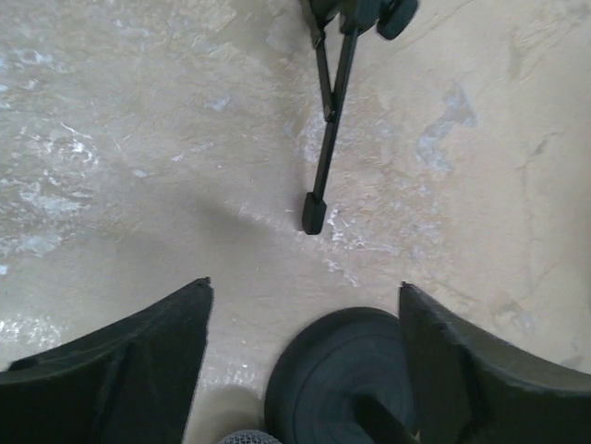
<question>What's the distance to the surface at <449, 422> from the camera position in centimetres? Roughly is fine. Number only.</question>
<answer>7</answer>
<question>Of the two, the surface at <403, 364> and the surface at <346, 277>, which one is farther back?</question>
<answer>surface at <346, 277></answer>
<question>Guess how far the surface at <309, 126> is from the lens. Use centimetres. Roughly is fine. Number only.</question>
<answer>22</answer>
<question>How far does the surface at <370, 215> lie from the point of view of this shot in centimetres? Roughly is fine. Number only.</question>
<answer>24</answer>
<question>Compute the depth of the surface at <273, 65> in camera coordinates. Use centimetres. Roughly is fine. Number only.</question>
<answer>21</answer>
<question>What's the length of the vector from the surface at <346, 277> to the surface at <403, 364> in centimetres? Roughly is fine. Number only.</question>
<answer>13</answer>
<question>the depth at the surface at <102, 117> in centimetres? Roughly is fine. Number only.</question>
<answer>19</answer>
